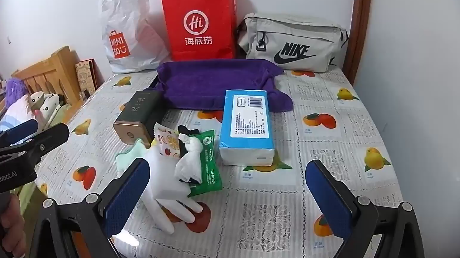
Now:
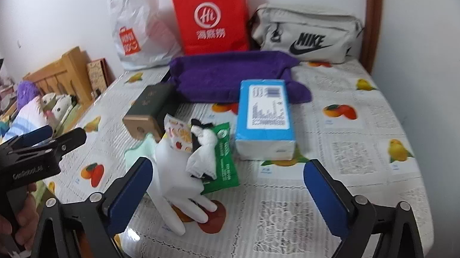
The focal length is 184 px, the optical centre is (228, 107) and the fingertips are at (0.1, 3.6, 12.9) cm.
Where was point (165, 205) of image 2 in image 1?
[155, 207]
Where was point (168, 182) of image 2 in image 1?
[158, 186]
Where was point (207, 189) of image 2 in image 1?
[193, 192]
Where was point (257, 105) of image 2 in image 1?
[240, 115]
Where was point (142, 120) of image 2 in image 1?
[132, 125]
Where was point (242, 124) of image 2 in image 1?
[226, 132]
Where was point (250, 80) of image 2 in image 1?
[234, 90]
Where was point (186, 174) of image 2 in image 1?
[174, 178]
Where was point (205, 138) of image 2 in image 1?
[191, 145]
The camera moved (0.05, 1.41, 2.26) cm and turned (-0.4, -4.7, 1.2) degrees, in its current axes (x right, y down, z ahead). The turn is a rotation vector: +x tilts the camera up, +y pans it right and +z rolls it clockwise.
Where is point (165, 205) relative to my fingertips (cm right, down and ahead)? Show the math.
Match in image 1: (155, 207)
Lens distortion: too large to triangulate
Depth by eye: about 21.6 cm
Right of the camera: about -8.7 cm
Down from the camera: about 13.6 cm
From the fingertips = (right, down, depth) - fingertips = (-8.7, 13.6, 21.6) - (0.1, 3.6, 12.9) = (-8.8, 10.0, 8.7) cm
Would the fingertips close on that exact spot? no
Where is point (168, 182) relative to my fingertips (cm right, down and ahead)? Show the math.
Match in image 1: (158, 186)
Lens distortion: too large to triangulate
Depth by eye: about 20.3 cm
Right of the camera: about -7.3 cm
Down from the camera: about 9.2 cm
From the fingertips = (right, down, depth) - fingertips = (-7.3, 9.2, 20.3) - (0.1, 3.6, 12.9) = (-7.4, 5.6, 7.4) cm
Would the fingertips close on that exact spot? no
